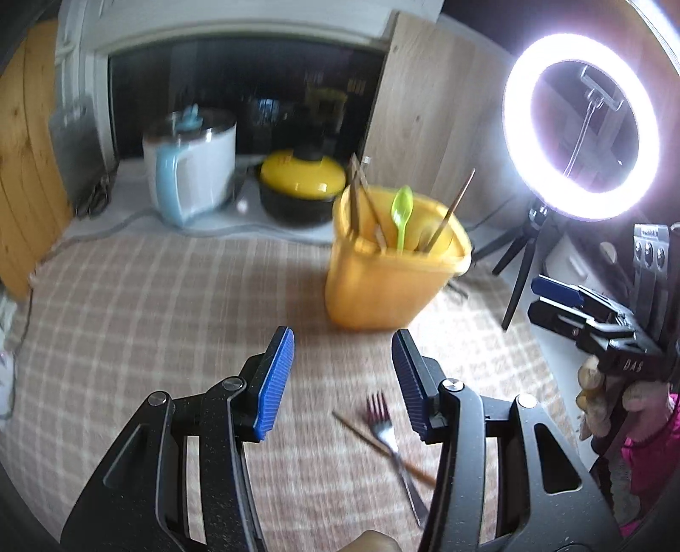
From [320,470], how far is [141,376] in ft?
0.730

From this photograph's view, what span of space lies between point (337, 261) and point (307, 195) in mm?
159

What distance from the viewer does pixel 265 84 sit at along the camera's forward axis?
426mm

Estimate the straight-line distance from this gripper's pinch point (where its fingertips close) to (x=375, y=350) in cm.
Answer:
20.8

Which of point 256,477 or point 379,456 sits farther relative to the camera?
point 379,456

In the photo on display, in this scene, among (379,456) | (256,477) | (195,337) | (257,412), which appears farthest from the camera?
(195,337)

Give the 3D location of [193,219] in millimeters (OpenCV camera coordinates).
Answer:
(-252, -86, 392)

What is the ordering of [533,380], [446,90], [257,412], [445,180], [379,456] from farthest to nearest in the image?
[445,180]
[446,90]
[533,380]
[379,456]
[257,412]

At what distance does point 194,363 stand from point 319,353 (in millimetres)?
150

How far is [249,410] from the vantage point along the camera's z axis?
6.7cm

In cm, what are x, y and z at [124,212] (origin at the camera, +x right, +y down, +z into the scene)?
(-42.1, -11.1, 37.1)

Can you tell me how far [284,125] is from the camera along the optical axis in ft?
1.668

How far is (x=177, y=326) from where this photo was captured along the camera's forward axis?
0.271m

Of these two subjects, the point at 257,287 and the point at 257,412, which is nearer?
the point at 257,412

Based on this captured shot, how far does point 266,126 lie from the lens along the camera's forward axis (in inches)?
19.75

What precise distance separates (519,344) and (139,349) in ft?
1.897

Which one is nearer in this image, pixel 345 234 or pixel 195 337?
pixel 345 234

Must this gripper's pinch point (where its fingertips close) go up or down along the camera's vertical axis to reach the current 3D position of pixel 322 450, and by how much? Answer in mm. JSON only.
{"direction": "down", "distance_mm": 152}

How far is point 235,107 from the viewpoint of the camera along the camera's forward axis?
452 mm

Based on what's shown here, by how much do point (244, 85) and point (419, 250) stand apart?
0.477 metres

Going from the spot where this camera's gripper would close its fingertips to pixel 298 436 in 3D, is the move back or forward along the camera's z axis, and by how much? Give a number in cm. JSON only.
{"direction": "forward", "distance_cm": 9.7}

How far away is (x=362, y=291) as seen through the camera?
26.4cm

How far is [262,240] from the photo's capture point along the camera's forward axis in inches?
15.91

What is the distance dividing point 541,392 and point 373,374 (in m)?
0.315

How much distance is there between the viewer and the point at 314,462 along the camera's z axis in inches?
8.32

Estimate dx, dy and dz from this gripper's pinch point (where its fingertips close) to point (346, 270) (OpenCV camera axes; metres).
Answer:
(0.005, -0.034, 0.123)

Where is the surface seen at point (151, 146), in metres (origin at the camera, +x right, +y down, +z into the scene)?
(-0.280, -0.183, 0.280)
